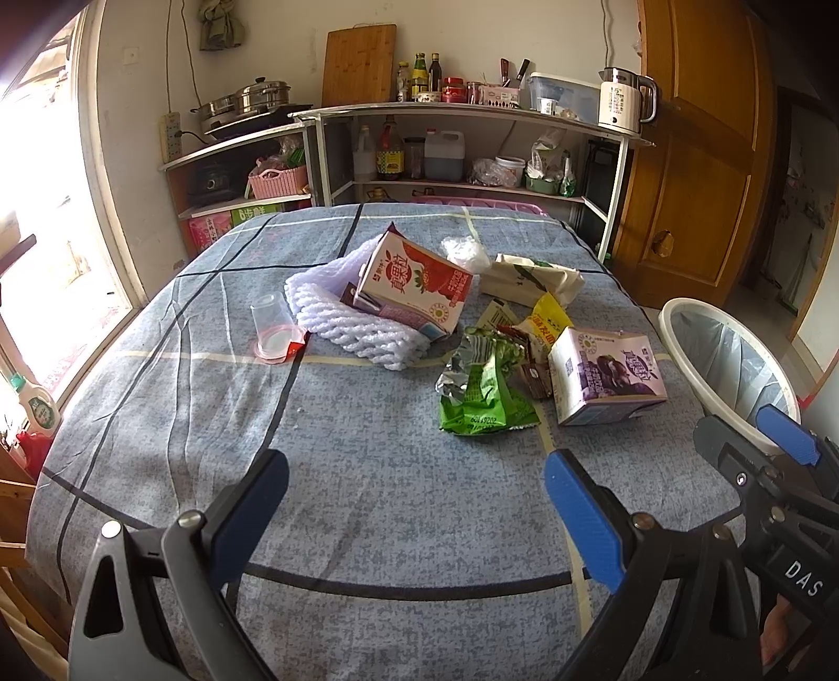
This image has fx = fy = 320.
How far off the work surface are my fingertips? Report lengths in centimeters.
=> 4.1 cm
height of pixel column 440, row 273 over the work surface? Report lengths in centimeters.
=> 4.8 cm
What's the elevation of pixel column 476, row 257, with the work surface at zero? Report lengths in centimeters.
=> 5.8 cm
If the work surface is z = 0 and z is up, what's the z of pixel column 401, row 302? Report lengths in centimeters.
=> 3.8 cm
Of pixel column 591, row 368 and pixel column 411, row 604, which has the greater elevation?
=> pixel column 591, row 368
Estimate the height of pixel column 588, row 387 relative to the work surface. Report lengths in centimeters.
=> 3.7 cm
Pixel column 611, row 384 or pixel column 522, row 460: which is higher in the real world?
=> pixel column 611, row 384
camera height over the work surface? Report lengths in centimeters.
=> 15.6 cm
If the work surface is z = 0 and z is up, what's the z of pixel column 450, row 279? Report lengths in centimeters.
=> 4.3 cm
